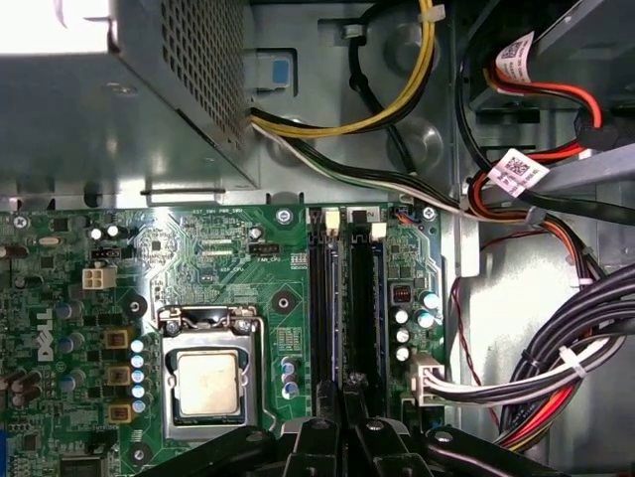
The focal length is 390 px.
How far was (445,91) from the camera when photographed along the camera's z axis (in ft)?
0.689

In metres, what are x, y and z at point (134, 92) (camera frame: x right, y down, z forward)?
(-0.033, -0.028, 0.072)

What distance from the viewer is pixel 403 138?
21.0 cm

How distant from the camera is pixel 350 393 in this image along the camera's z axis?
0.424 ft

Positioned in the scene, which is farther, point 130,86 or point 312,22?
point 312,22

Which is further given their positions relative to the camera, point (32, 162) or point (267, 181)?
point (267, 181)

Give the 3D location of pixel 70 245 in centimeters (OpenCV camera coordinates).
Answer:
(-12.5, 0.1, 19.8)

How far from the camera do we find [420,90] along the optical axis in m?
0.150

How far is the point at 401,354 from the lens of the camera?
187 mm

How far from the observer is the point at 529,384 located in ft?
0.483

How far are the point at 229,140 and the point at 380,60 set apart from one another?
117 mm

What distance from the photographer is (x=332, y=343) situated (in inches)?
7.21

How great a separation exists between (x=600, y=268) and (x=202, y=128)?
16.2 centimetres

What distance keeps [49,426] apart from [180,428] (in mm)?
69

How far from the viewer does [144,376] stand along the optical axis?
0.632 feet

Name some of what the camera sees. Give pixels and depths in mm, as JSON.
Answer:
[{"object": "board", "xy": [289, 258], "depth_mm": 199}, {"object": "CPU", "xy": [202, 384], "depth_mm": 193}]

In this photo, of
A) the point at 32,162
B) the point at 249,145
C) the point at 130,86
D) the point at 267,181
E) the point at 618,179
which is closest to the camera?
the point at 130,86

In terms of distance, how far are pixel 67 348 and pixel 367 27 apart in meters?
0.227
